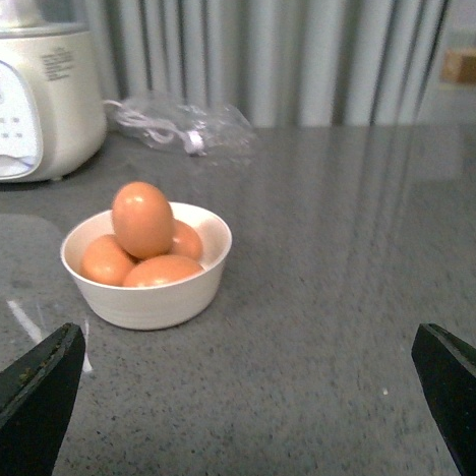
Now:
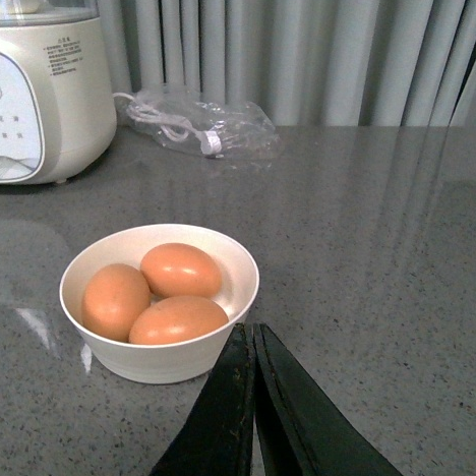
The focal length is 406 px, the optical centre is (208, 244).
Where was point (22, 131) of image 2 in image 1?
[22, 131]
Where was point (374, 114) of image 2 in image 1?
[345, 115]
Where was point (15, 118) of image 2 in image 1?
[15, 120]
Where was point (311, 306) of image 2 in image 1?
[281, 269]
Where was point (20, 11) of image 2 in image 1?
[19, 25]
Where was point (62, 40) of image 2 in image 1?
[57, 49]
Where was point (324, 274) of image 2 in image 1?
[294, 245]
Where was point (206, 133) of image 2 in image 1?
[189, 134]
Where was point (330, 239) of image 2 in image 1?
[300, 218]
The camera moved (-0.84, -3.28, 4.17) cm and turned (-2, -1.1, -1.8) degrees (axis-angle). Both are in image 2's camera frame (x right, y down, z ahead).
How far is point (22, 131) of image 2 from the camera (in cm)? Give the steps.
In image 1: (22, 131)
Lens distortion: small
With the camera's turn undone = (22, 131) rotated by (2, 1.1, 1.8) degrees = (33, 111)
Shift in y = 111 - 131 = -20 px
Pixels from centre = 111 - 244 = -133 px
Depth = (focal length · move down - pixels from centre · move ahead) / shift = (406 · (-3.28) - (-133) · 4.17) / (-20) = (-1331.68 - (-554.61)) / (-20) = -777.07 / (-20) = 38.9 cm
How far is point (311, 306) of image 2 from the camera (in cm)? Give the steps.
In image 1: (281, 269)
Lens distortion: small
With the camera's turn undone = (281, 269) rotated by (2, 1.1, 1.8) degrees = (288, 257)
Shift in y = 257 - 306 = -49 px
Pixels from centre = 257 - 244 = 13 px
Depth = (focal length · move down - pixels from centre · move ahead) / shift = (406 · (-3.28) - 13 · 4.17) / (-49) = (-1331.68 - 54.21) / (-49) = -1385.89 / (-49) = 28.3 cm
